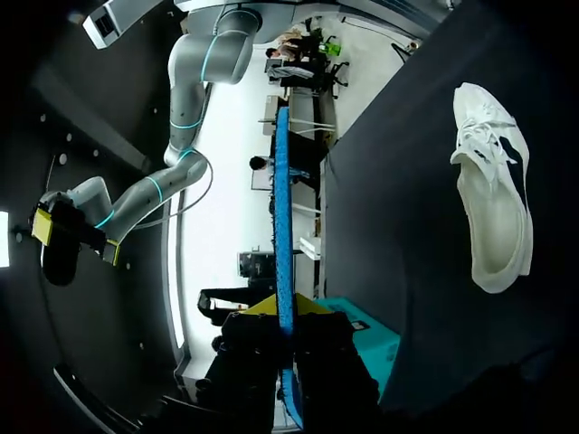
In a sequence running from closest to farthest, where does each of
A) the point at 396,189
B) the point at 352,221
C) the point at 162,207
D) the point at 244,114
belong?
the point at 396,189 → the point at 352,221 → the point at 162,207 → the point at 244,114

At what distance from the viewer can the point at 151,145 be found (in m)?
2.580

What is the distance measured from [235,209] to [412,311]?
3.029 m

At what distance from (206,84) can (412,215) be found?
14.682ft

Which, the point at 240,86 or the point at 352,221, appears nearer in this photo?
the point at 352,221

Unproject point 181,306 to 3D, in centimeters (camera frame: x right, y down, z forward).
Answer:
(-193.9, 153.8, 284.5)

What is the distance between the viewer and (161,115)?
8.648 feet

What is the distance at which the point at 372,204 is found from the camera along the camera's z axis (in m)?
0.523

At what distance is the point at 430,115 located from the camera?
26.3cm

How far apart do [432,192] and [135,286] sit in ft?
11.819

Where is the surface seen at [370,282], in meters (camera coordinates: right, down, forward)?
(0.242, 0.179, 0.505)

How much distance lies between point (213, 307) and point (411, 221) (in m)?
2.373

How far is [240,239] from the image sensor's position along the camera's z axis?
10.011 ft

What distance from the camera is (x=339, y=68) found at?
7.068 ft

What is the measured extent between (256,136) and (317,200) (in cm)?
162.6

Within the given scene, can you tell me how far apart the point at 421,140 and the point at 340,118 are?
261.7 cm

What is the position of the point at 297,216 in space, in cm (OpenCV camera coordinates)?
(15.5, -8.5, 320.9)

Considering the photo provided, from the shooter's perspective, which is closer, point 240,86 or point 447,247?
point 447,247

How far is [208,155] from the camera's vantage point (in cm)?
311.7

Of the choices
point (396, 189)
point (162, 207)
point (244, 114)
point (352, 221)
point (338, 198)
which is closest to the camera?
point (396, 189)

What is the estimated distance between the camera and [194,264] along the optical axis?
2939mm

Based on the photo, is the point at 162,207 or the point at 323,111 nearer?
the point at 162,207

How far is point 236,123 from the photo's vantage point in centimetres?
323.3
